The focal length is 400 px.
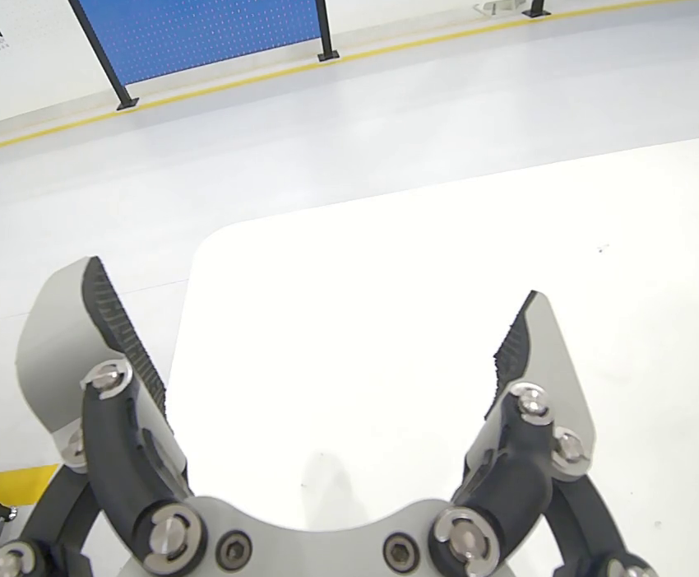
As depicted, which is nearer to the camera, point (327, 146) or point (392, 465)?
point (392, 465)

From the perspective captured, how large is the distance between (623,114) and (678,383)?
6.341 ft

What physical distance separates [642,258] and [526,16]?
309.6cm

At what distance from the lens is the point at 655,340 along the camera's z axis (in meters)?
0.296

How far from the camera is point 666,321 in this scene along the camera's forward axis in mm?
305

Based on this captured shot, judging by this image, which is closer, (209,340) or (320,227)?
(209,340)

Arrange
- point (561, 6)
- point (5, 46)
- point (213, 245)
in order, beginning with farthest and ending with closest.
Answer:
point (561, 6)
point (5, 46)
point (213, 245)

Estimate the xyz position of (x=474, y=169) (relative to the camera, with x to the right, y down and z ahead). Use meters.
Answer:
(0.505, -0.484, 1.622)

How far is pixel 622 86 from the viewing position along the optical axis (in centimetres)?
189.0

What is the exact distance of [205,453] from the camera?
0.894 ft

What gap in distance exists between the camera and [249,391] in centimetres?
30.1

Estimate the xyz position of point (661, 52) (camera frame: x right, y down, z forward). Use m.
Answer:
(1.655, -1.246, 2.056)

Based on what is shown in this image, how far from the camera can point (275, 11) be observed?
2.282 m

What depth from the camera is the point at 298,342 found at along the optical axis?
1.066 feet

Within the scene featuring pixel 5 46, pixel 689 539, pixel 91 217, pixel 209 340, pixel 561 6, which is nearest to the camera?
pixel 689 539

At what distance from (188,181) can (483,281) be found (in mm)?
1810

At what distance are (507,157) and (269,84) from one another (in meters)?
1.611

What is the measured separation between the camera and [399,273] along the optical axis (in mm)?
362

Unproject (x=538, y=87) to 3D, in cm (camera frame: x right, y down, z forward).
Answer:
(94.3, -100.2, 197.6)

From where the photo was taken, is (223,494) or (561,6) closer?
(223,494)

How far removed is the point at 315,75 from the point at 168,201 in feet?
4.419

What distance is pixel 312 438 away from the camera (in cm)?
27.4

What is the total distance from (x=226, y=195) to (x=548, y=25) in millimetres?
2335
